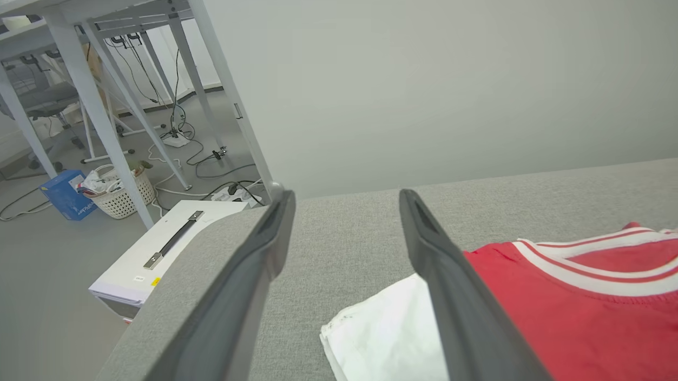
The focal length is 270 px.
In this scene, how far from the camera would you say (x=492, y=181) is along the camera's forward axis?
365 millimetres

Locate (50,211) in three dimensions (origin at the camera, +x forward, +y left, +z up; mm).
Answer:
(1291, 1506, -113)

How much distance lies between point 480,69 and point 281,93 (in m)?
0.374

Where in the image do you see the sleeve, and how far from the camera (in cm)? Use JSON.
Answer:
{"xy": [386, 334], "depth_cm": 21.8}

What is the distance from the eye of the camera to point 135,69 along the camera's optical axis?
1.963 m

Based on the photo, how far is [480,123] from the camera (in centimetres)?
51.7

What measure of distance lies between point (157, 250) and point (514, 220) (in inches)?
29.61

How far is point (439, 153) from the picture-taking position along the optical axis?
0.568 metres

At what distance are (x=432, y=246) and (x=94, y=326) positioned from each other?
40.01 inches

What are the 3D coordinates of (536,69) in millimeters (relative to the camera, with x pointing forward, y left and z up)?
(445, -345, 212)

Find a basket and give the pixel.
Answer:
[120, 194]

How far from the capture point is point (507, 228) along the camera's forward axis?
0.280m

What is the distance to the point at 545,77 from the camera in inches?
17.75

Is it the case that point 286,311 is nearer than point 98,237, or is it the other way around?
point 286,311

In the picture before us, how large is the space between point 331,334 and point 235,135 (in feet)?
5.438

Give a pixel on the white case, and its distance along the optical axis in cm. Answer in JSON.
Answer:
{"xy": [163, 249], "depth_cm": 64.8}

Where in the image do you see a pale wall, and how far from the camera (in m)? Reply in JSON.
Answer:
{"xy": [450, 75], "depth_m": 0.469}

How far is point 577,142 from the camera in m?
0.515

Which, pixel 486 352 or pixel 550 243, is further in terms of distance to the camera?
pixel 550 243

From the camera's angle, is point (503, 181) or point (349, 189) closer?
point (503, 181)

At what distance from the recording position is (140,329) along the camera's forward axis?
0.281m
